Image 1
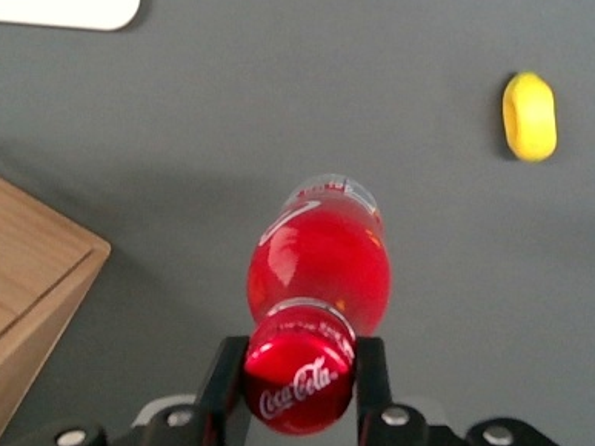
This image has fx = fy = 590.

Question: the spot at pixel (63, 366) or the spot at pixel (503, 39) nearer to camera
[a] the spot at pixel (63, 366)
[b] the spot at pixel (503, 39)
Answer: b

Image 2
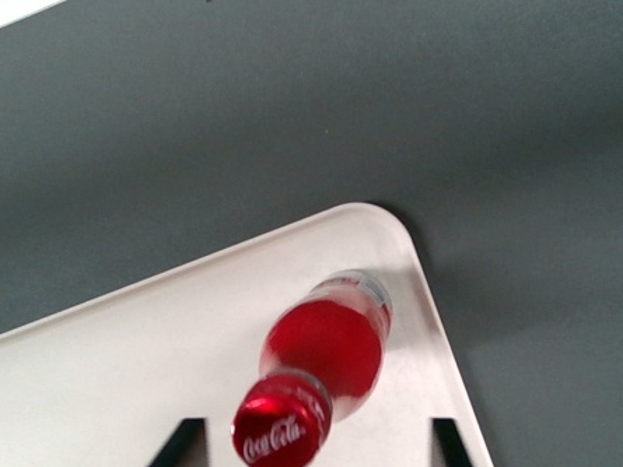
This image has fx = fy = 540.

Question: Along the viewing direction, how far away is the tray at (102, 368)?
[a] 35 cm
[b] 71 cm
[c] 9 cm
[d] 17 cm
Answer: a

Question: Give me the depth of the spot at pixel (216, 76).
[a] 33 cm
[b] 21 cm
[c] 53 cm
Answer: a

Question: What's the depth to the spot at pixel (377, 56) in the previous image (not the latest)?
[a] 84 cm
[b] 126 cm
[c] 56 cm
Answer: c

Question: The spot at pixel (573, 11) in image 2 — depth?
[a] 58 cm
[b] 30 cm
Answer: b

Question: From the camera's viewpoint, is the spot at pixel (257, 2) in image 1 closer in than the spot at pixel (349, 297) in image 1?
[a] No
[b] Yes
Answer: a

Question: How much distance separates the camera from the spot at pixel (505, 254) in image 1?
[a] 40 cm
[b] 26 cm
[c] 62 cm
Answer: c

